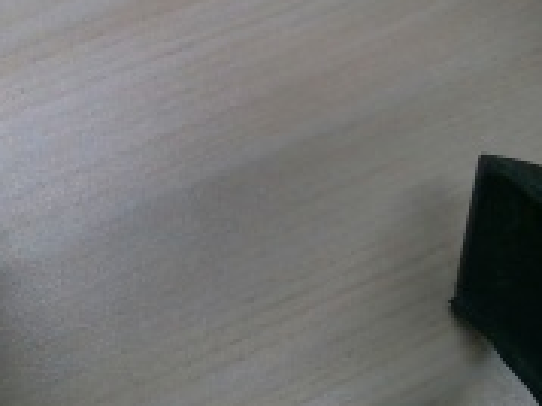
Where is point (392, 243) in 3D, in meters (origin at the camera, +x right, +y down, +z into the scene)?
(0.020, 0.007, 0.119)

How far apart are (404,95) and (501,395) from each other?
5.5cm

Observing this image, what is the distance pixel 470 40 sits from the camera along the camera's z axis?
0.460 ft

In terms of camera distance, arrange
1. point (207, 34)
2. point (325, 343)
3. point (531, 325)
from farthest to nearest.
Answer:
point (207, 34) → point (325, 343) → point (531, 325)

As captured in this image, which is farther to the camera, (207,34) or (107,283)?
(207,34)

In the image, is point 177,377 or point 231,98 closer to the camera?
point 177,377

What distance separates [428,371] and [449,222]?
0.027 m

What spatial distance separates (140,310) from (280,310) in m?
0.023

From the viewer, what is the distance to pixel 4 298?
10.3cm

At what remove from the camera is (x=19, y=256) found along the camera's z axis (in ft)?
0.348

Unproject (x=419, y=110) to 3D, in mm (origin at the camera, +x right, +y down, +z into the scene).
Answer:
(27, -18, 132)

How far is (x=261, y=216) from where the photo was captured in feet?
0.383

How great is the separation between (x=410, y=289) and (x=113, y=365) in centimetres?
5.1

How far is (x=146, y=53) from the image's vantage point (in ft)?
0.414

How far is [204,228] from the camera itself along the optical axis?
114 mm

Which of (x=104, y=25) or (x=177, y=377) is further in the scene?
(x=104, y=25)

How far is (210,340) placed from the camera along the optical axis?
0.350 feet

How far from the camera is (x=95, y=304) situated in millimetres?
105

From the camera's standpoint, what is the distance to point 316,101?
12.8 cm

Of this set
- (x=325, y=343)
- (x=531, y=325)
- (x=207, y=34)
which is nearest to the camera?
(x=531, y=325)

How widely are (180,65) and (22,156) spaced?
0.116 feet

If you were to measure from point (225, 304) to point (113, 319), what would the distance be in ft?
0.060

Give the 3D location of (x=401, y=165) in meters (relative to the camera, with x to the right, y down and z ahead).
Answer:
(0.023, -0.007, 0.126)
